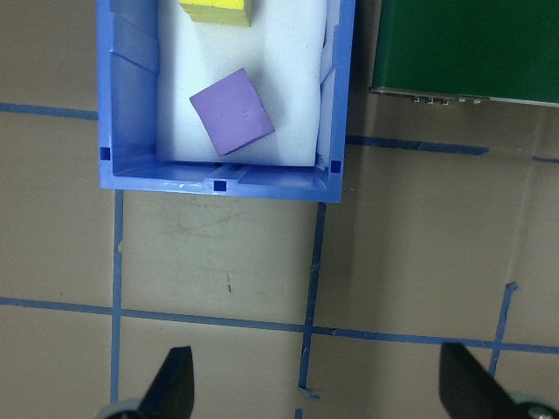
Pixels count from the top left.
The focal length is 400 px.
Please tell me the depth of the spot at 259,404 as seen from the camera. Roughly is fine. The spot at 259,404 sits about 53 centimeters away.
Depth reading at the spot at 205,381? Roughly is fine. The camera is 52 centimeters from the spot at 205,381.
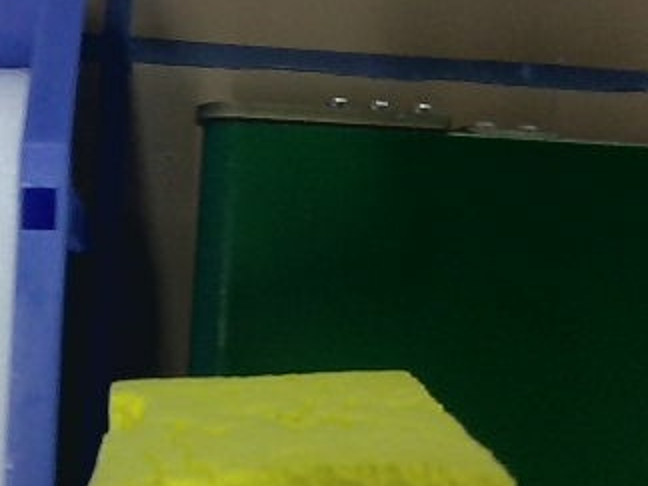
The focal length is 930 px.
Please tell me the depth of the spot at 409,245 as seen from the camera. Roughly is fine. The spot at 409,245 sits about 30 centimeters away.
Depth reading at the spot at 129,131? Roughly is fine. The camera is 35 centimeters from the spot at 129,131.
